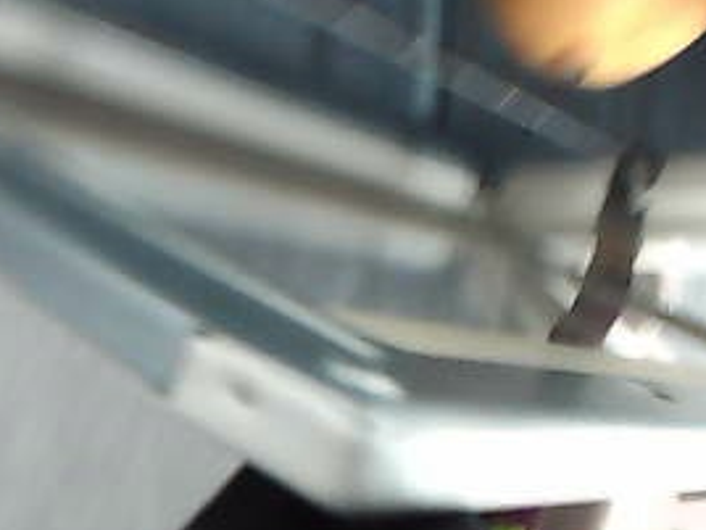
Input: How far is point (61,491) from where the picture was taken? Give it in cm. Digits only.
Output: 31.1
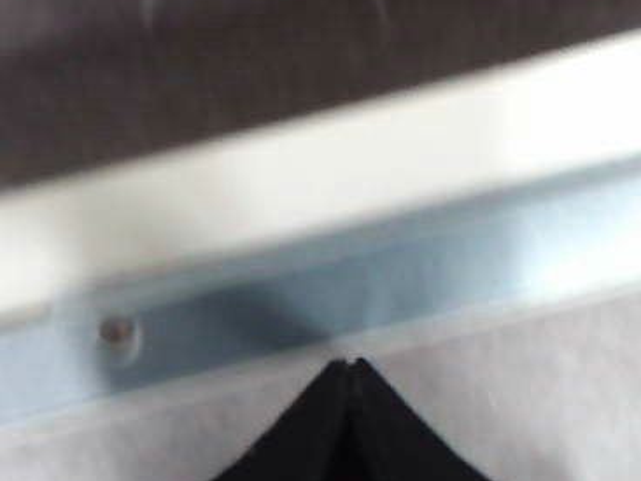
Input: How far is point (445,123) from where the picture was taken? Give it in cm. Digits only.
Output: 13.9
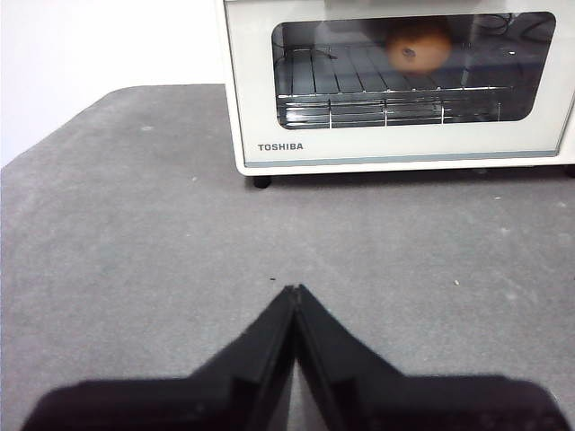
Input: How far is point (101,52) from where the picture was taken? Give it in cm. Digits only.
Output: 73.6
